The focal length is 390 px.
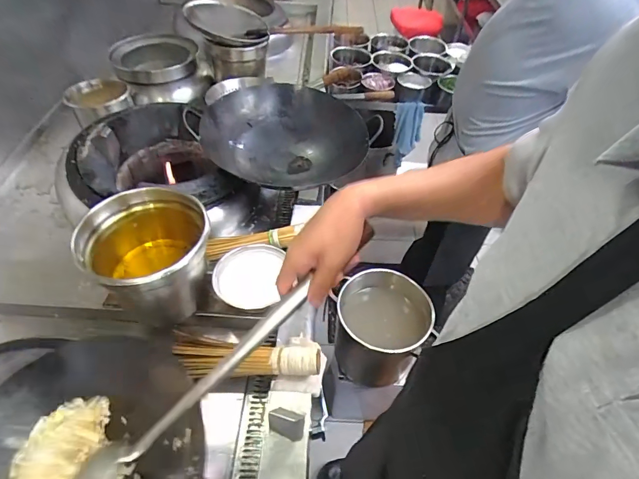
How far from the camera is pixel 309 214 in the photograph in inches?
40.11

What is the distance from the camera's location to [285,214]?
1.071 m

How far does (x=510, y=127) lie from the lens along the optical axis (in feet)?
2.918

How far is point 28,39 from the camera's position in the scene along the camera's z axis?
1.242 meters

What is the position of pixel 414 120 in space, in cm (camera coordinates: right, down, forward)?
(34.3, -43.1, 139.6)

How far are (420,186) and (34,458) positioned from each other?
61.6cm

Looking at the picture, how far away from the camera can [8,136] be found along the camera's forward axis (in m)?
1.142

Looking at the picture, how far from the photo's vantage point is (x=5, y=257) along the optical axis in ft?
3.046

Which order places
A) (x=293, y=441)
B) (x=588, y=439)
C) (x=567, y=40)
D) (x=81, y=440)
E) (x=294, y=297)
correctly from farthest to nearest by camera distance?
(x=567, y=40)
(x=293, y=441)
(x=81, y=440)
(x=294, y=297)
(x=588, y=439)

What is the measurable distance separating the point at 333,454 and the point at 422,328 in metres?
0.600

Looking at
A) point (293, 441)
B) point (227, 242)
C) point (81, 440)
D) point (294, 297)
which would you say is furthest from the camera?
point (227, 242)

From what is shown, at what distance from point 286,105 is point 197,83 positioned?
1.685 feet

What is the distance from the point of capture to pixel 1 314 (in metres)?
0.827

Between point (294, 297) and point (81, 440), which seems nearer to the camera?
point (294, 297)

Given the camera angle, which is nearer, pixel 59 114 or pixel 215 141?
pixel 215 141

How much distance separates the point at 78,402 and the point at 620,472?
0.678m

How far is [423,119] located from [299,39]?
27.41 inches

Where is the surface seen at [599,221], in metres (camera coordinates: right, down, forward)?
(0.149, -0.010, 0.205)

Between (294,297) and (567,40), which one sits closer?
(294,297)

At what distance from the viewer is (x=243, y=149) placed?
1060 millimetres

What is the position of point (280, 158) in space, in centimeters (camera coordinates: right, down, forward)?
(-10.8, -22.6, 108.2)

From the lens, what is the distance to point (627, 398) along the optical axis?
166 millimetres

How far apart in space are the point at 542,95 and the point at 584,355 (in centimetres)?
79.4
